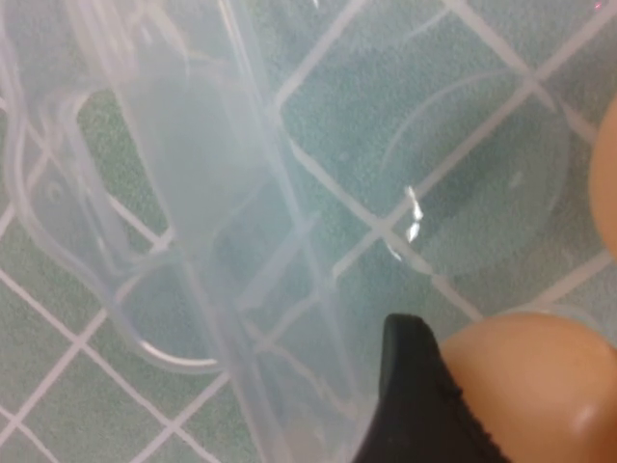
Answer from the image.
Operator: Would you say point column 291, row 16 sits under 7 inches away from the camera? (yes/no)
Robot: yes
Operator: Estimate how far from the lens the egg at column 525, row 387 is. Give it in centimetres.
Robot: around 10.4 centimetres
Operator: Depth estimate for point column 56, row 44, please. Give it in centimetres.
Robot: around 15.6 centimetres
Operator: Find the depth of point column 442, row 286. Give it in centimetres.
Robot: around 14.6 centimetres
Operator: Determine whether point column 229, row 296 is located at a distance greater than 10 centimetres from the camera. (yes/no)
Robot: yes
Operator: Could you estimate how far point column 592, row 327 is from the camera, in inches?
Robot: around 5.6 inches
